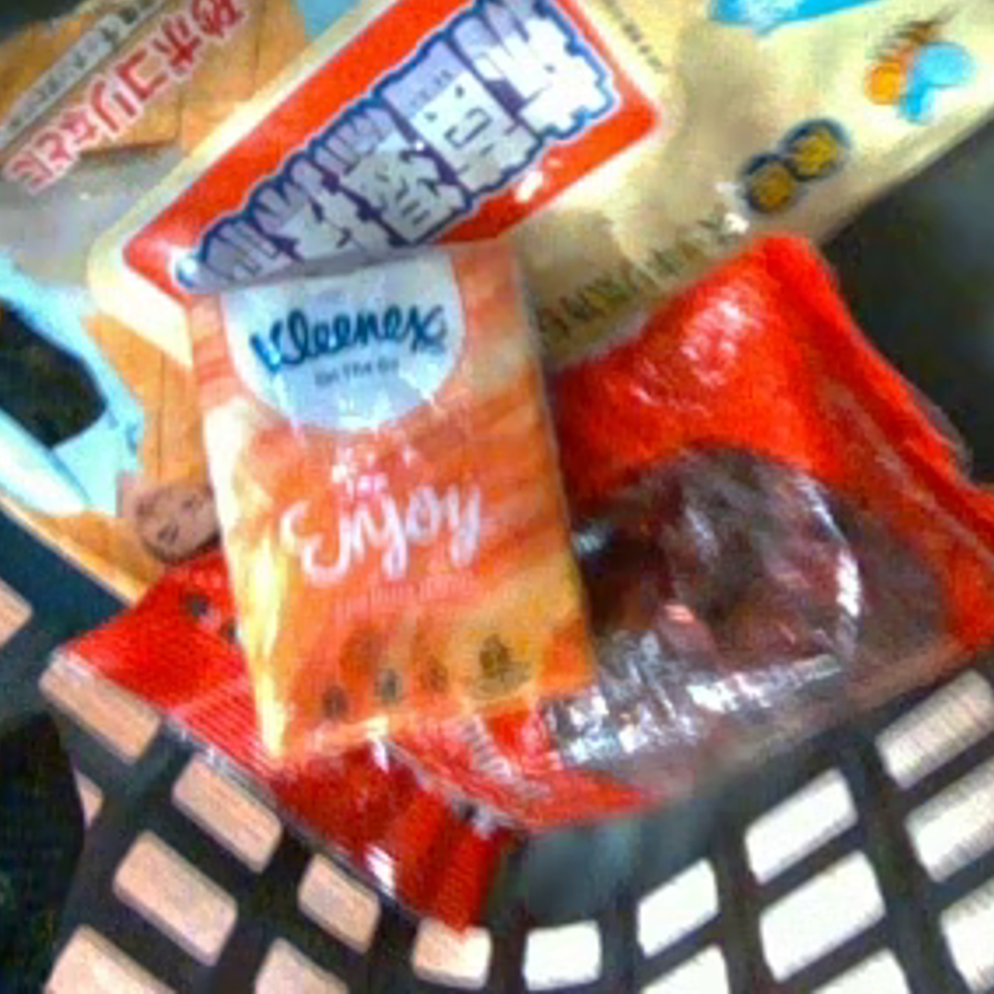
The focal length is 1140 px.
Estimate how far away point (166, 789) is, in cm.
23.0
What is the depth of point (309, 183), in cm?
18.9
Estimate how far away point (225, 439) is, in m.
0.176
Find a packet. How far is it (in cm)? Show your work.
Location: (372, 393)
Edge pixels: (347, 262), (429, 724)
Apparent size = sqrt((429 - 347)^2 + (724 - 262)^2) = 469 px
True size ≈ 7.3 cm
Distance from the camera = focal length * true size / apparent size = 1140 * 7.3 / 469 = 17.7 cm
